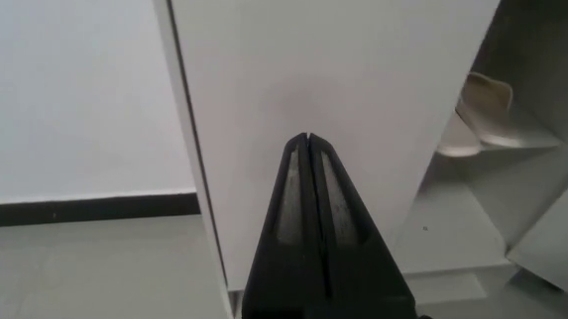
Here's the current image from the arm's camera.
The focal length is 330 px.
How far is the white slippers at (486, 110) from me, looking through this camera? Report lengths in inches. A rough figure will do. 18 in
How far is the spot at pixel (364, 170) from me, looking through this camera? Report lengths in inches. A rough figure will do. 13 in
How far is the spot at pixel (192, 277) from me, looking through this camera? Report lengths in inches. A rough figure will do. 24 in
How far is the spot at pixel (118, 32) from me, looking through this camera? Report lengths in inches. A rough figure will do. 18 in
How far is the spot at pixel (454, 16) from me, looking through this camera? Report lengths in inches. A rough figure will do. 9 in
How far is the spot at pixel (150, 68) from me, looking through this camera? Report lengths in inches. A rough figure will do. 19 in
